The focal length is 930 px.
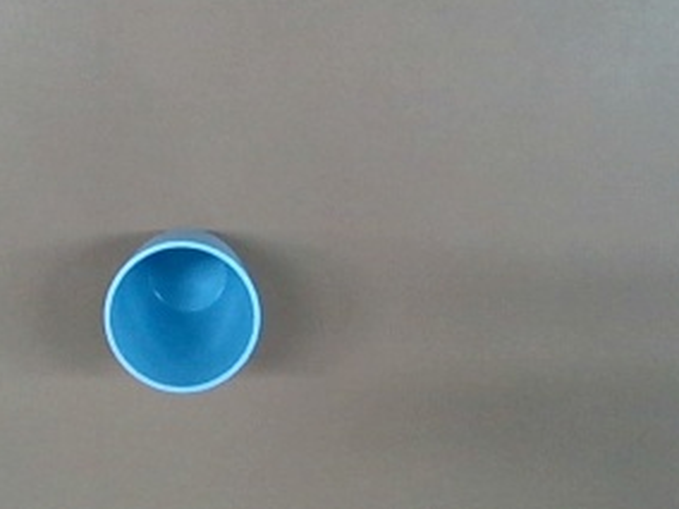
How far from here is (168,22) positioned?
533 millimetres

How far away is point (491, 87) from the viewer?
22.29 inches

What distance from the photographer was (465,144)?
57.1cm

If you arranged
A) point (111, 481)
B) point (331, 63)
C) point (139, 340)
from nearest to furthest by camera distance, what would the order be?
1. point (139, 340)
2. point (331, 63)
3. point (111, 481)

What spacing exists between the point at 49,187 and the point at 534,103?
0.975ft

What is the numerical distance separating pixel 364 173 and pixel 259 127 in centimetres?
7.0

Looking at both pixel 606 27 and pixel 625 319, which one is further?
pixel 625 319

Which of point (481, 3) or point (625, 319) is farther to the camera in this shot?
point (625, 319)

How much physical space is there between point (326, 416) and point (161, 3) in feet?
0.904

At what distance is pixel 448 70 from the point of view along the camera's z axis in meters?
0.561

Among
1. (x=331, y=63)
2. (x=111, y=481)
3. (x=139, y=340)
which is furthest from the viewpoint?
(x=111, y=481)

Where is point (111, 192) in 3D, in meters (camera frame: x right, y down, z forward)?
(-0.138, -0.038, 0.549)

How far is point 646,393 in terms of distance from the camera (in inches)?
24.39

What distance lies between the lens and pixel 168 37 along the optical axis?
53.5 cm

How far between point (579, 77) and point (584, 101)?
0.015m

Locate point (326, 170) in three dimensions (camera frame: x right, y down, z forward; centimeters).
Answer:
(-0.9, -5.1, 56.3)

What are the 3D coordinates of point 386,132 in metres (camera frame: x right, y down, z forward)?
(0.027, -0.074, 0.564)

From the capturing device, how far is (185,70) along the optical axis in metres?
0.540

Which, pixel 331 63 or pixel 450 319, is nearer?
pixel 331 63

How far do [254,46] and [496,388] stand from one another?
262 millimetres

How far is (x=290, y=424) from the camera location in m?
0.594

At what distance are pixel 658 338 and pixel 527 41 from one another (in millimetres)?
205

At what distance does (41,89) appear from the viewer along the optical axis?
1.741ft
